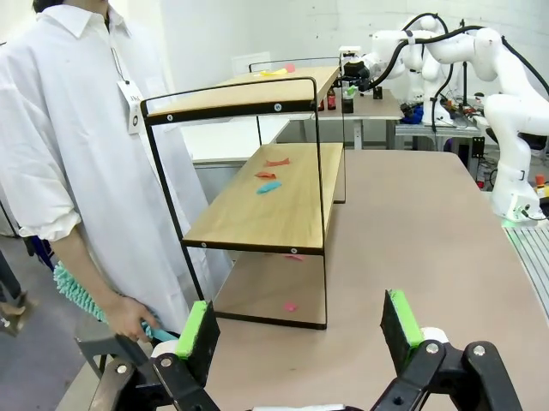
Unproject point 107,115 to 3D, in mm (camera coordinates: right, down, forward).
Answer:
(-307, -173, 486)

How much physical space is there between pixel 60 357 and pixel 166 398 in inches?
72.43

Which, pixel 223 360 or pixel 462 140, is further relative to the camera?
pixel 462 140

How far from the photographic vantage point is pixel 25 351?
129.7 cm

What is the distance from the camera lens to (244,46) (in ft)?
9.363

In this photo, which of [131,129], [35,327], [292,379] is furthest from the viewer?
[35,327]

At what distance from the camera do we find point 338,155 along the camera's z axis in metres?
0.637

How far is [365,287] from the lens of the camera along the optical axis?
0.520 meters

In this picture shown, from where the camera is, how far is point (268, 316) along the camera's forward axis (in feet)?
1.621

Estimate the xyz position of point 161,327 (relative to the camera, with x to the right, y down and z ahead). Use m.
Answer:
(-0.271, 0.273, 0.661)

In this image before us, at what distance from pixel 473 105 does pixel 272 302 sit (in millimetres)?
2527

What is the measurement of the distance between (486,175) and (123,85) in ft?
9.506

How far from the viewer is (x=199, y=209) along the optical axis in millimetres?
754

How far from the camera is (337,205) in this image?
2.552ft

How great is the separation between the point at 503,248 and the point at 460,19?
3359 mm

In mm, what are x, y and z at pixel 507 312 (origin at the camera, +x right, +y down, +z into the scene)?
(386, 170, 402)

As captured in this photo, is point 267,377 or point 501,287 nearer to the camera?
point 267,377

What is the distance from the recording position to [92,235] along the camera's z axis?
0.532m

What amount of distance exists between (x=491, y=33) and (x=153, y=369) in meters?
1.122

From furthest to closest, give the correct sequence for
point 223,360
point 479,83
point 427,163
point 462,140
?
1. point 479,83
2. point 462,140
3. point 427,163
4. point 223,360

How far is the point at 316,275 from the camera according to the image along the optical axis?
567 mm

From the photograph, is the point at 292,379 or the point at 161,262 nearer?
the point at 292,379

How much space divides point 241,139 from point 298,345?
1088 mm
